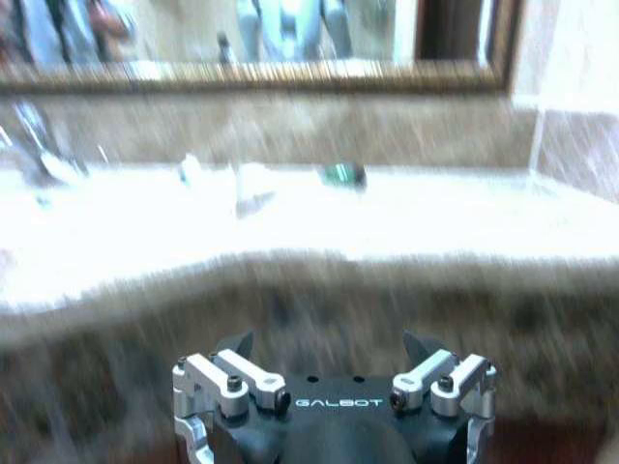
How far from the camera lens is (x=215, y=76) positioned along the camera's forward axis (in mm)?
616

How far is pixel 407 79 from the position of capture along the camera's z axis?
0.61 meters
